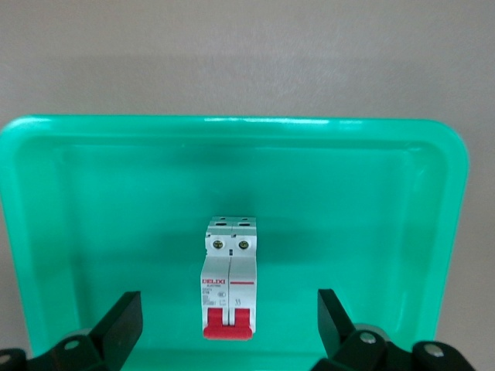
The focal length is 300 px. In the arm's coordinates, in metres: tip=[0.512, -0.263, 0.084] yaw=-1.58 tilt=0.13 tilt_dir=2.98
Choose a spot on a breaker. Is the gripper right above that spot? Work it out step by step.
Breaker: at (230, 270)
Going straight down, the gripper lands at: (232, 270)
Offset right in the image ≈ -0.002 m
Offset up in the image ≈ -0.001 m
Image right, in the arm's axes = (cos(yaw), sin(yaw)) = (cos(-1.58), sin(-1.58)) = (-0.009, -1.000)
Image up, in the arm's axes = (-sin(yaw), cos(yaw)) = (1.000, -0.009)
Move = offset right · image right + offset up · image up = -0.002 · (-0.009, -1.000) + (-0.001) · (1.000, -0.009) = (-0.001, 0.002) m
Target = tip + move = (0.512, -0.263) + (-0.001, 0.002) = (0.511, -0.261) m
Length of the move = √((-0.001)² + 0.002²) = 0.002 m
Lined up (within 0.02 m)? 0.002 < 0.02, so yes
